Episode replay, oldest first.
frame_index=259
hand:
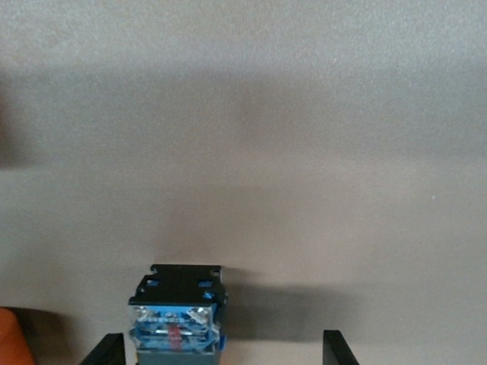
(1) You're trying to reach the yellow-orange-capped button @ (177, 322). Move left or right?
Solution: left
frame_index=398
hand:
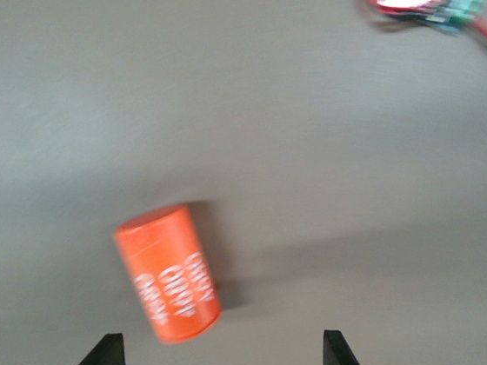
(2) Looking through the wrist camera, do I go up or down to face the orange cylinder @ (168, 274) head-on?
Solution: up
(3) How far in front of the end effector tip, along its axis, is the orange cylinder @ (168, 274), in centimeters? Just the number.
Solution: 4.4
